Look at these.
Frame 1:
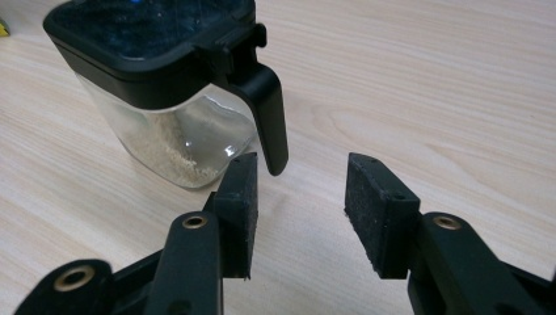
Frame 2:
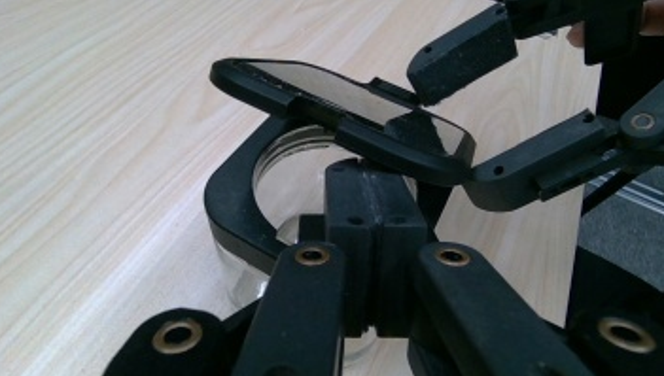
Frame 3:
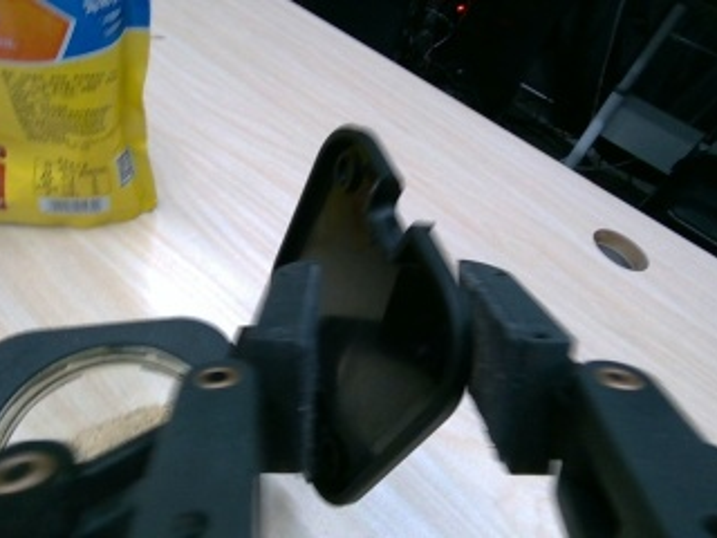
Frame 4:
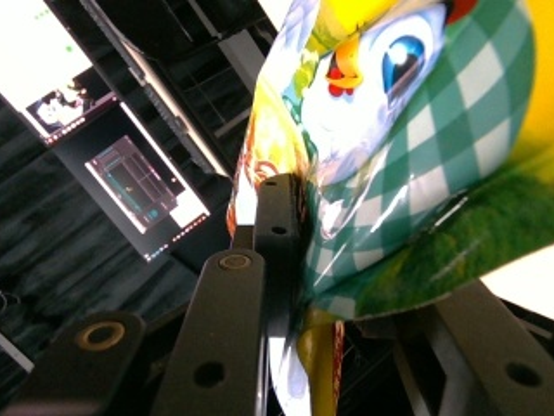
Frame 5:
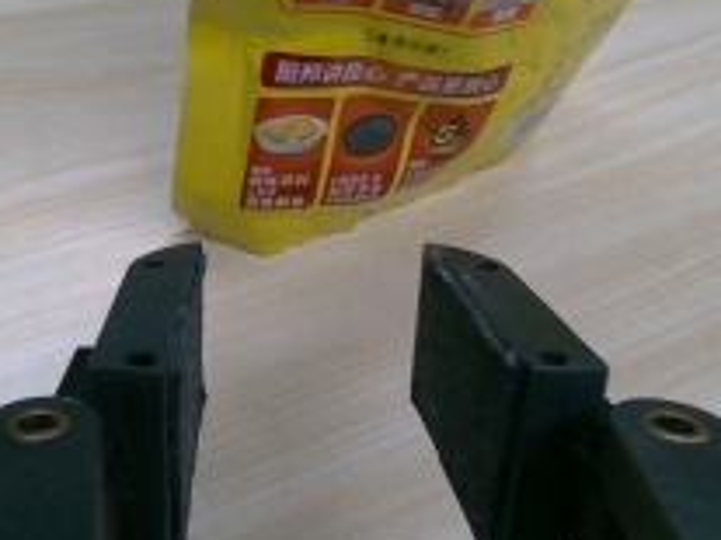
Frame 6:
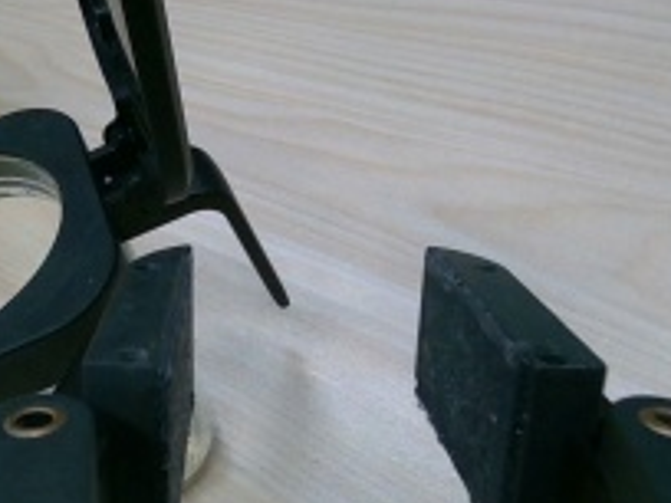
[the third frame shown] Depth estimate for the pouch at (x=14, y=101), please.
Roughly 8.3 inches.

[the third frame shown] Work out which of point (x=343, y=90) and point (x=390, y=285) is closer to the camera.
Point (x=390, y=285).

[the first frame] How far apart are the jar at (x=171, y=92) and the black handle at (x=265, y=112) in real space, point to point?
Roughly 1.5 inches.

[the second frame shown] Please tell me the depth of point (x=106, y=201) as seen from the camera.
Roughly 8.8 inches.

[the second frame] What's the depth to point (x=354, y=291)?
Roughly 3.3 inches.

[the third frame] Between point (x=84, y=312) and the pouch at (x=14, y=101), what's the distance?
Roughly 4.0 inches.

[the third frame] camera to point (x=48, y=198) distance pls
Roughly 9.9 inches.

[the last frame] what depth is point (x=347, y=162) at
Roughly 10.2 inches.

